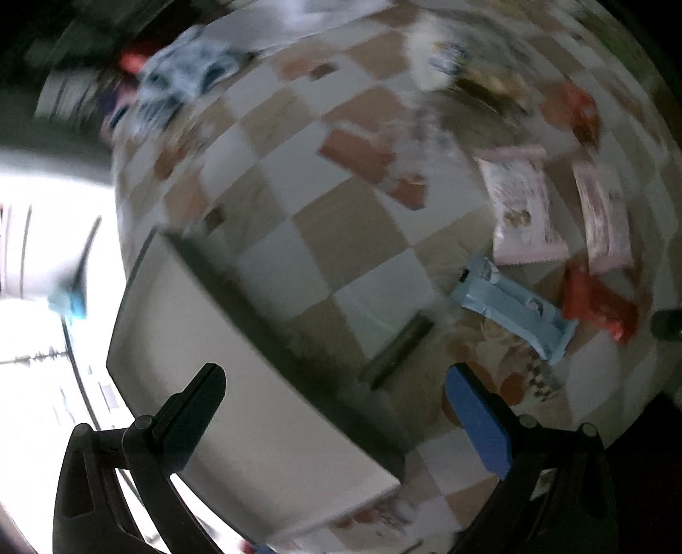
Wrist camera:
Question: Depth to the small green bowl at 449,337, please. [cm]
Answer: No small green bowl in this image.

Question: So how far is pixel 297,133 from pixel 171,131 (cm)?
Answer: 17.6

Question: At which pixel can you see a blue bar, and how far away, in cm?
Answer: 511,308, 12.5 centimeters

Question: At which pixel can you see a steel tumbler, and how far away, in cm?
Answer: Not in the image.

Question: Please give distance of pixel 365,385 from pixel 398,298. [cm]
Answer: 5.6

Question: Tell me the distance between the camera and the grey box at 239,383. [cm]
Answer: 17.3

